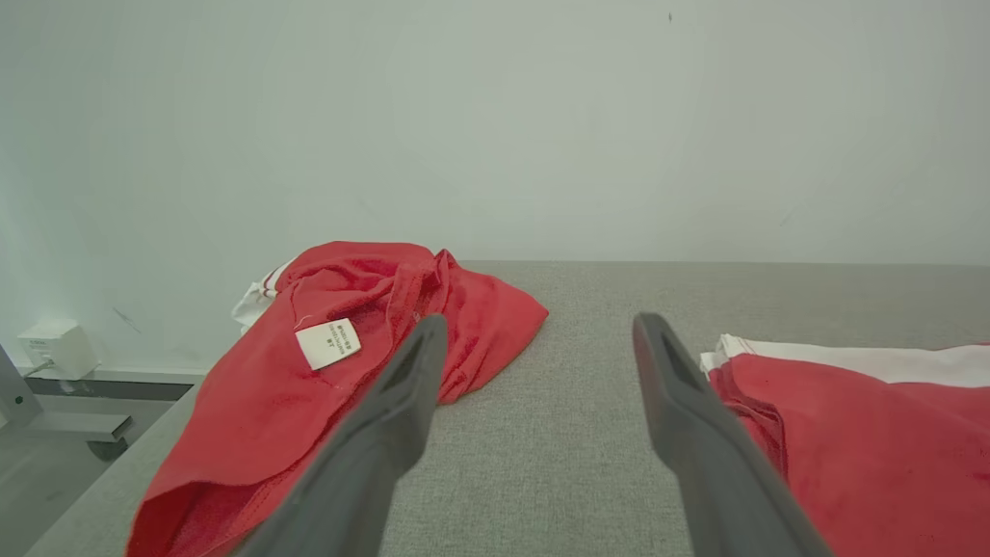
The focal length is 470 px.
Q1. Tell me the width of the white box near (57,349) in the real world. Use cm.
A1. 10.4 cm.

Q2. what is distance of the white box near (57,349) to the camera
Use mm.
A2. 761 mm.

